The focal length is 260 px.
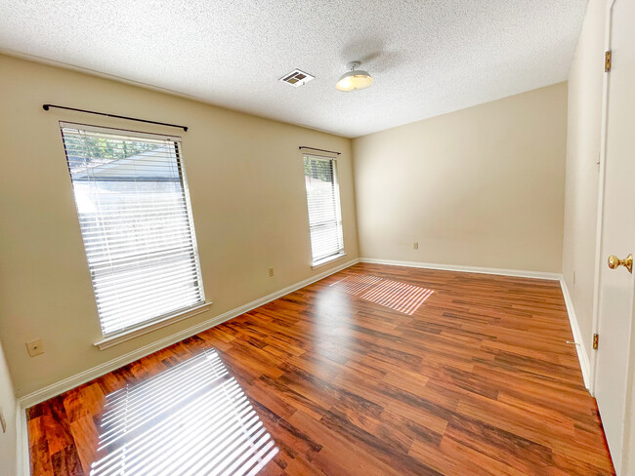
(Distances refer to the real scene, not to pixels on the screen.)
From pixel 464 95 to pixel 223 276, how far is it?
3687 millimetres

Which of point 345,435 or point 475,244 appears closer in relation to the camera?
point 345,435

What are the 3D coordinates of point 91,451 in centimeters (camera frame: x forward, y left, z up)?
(144, 127, -120)

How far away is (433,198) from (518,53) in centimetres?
218

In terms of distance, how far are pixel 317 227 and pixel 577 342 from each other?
3.27 metres

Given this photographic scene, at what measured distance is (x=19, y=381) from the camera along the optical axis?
1.80m

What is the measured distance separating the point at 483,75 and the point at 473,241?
7.41 feet

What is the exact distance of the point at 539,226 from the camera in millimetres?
3398

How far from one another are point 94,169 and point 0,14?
37.9 inches

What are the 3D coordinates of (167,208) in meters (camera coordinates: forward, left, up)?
(2.55, 1.49, 0.30)

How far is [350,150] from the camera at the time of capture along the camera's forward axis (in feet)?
16.6

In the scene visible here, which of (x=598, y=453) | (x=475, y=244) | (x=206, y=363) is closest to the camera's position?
(x=598, y=453)

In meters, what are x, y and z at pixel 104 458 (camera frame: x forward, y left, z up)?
(1.39, 1.15, -1.20)

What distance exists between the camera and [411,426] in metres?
1.42

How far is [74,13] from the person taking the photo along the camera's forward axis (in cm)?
146

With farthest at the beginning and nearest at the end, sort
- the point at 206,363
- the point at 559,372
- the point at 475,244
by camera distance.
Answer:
the point at 475,244 > the point at 206,363 > the point at 559,372

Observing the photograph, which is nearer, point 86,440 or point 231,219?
point 86,440

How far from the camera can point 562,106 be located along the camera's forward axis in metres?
3.08

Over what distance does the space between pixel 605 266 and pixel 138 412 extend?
2858 mm

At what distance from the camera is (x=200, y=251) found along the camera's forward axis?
2773 millimetres

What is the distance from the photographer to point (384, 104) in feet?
10.8

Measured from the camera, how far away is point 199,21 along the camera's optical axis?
1.62 m
